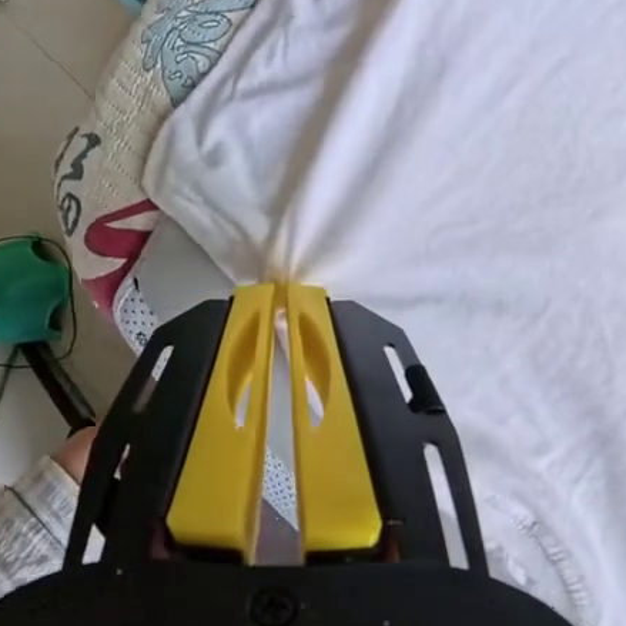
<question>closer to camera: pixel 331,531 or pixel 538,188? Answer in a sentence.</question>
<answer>Of pixel 331,531 and pixel 538,188, nearest the camera position is pixel 331,531.</answer>
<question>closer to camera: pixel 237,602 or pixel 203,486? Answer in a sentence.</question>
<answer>Of pixel 237,602 and pixel 203,486, nearest the camera position is pixel 237,602.</answer>
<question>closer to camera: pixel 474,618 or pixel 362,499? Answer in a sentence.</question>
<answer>Of pixel 474,618 and pixel 362,499, nearest the camera position is pixel 474,618.</answer>
